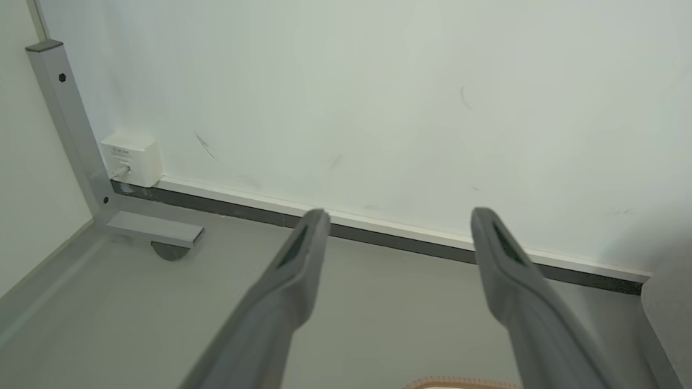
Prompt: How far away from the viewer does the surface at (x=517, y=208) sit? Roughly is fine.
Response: 26 inches.

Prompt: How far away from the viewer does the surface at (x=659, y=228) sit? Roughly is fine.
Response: 24 inches.

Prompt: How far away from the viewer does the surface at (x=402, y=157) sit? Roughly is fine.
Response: 26 inches.

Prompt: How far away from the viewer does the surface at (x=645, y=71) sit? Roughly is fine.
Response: 19 inches.

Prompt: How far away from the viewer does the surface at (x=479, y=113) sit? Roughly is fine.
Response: 23 inches.

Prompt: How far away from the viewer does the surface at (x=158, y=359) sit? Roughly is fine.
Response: 22 inches.

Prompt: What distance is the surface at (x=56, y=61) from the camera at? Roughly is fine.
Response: 20 inches.

